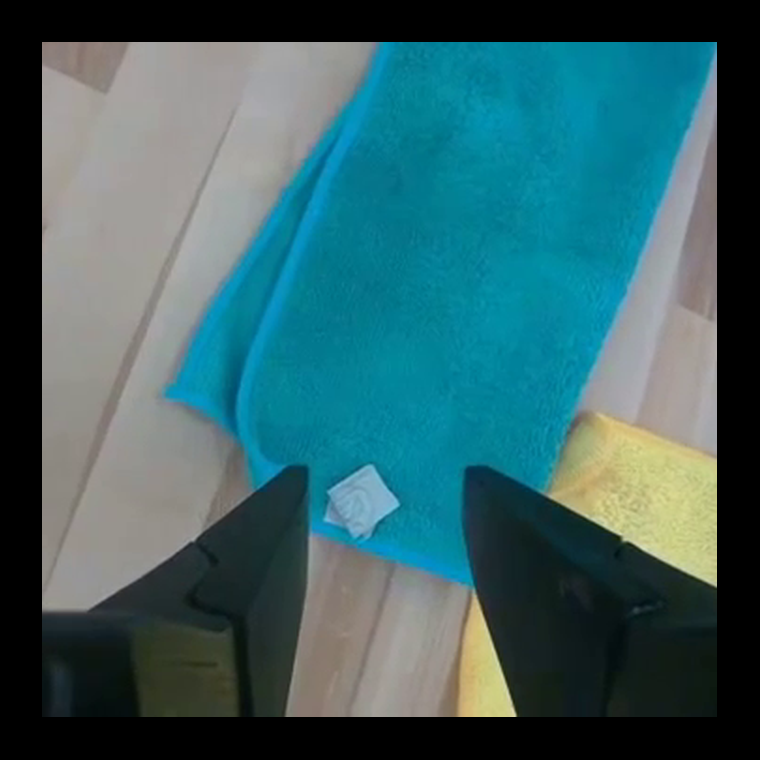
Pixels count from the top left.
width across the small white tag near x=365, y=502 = 2.6 cm.
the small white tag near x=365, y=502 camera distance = 23.4 cm.
